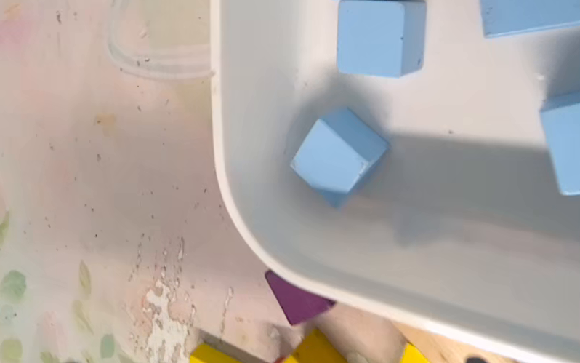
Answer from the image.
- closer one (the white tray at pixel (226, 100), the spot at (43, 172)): The white tray at pixel (226, 100)
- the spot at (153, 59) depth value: 0.31 metres
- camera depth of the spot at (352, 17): 0.20 metres
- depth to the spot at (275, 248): 0.22 metres
